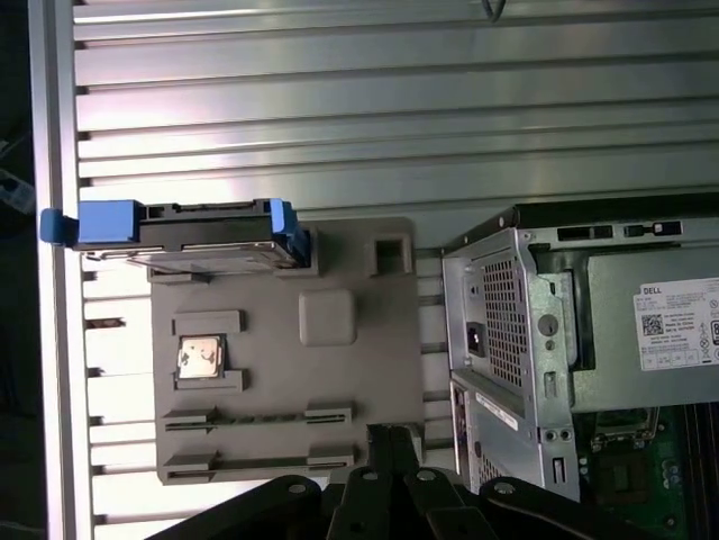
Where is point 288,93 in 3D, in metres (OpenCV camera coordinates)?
(-0.061, -0.156, 0.380)

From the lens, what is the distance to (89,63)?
376 millimetres

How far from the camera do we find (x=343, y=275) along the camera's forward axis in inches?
14.40

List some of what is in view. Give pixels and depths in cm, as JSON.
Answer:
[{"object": "processor chip", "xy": [203, 358], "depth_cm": 35.0}, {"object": "grey fixture plate", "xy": [338, 384], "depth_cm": 36.2}, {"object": "disk", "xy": [185, 236], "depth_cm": 21.7}]

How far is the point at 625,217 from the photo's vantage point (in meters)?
0.209

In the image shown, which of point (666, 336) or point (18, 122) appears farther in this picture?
point (18, 122)

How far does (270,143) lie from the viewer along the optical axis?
0.378 m

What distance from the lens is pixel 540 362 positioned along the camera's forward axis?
200 millimetres

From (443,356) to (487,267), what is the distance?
0.105 metres

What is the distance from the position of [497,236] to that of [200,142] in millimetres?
267

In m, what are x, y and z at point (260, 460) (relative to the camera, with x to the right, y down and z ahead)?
(-0.080, 0.148, 0.356)

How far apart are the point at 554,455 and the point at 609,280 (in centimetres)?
8.8

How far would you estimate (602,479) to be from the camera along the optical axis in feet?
1.147

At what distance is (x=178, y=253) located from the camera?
0.225 m

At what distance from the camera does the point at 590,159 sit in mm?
384

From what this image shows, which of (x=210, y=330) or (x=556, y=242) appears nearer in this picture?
(x=556, y=242)

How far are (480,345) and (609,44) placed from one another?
29.7cm
